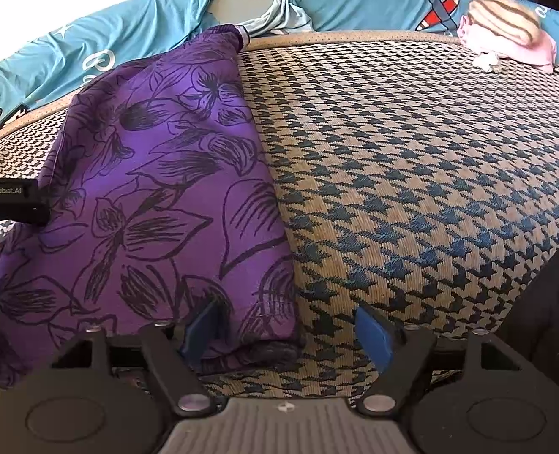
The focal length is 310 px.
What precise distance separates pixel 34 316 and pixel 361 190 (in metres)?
0.231

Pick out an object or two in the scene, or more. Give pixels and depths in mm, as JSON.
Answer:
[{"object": "woven houndstooth mat", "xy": [432, 180], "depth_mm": 206}]

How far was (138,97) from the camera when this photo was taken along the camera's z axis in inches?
12.26

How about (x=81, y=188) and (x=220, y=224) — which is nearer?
(x=220, y=224)

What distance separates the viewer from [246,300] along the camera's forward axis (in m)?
0.148

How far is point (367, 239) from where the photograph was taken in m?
0.183

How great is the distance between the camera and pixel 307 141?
25.9 centimetres

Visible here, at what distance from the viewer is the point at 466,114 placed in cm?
28.2

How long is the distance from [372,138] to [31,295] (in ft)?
0.933

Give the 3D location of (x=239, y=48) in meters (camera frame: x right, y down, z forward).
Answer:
(-0.065, -0.288, 0.450)

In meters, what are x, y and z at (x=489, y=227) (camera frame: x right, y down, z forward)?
(0.145, -0.001, 0.184)

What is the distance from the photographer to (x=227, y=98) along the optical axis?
0.291 metres

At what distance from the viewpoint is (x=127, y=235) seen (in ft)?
0.592

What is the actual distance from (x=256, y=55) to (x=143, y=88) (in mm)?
237

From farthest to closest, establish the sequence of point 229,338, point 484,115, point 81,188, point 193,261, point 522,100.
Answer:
1. point 522,100
2. point 484,115
3. point 81,188
4. point 193,261
5. point 229,338

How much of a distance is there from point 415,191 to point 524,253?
10.1 cm

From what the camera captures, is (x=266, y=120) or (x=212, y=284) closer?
(x=212, y=284)

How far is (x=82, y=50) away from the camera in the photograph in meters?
0.467
